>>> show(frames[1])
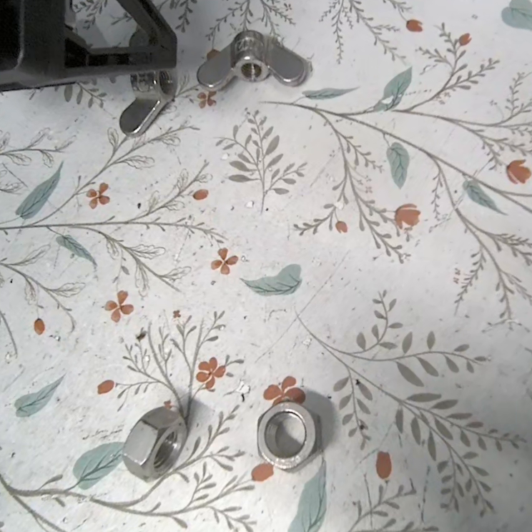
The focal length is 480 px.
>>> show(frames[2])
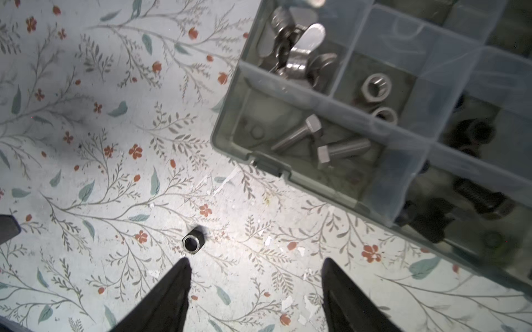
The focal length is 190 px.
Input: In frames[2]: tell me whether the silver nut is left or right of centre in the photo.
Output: Right.
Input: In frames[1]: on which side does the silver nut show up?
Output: Left.
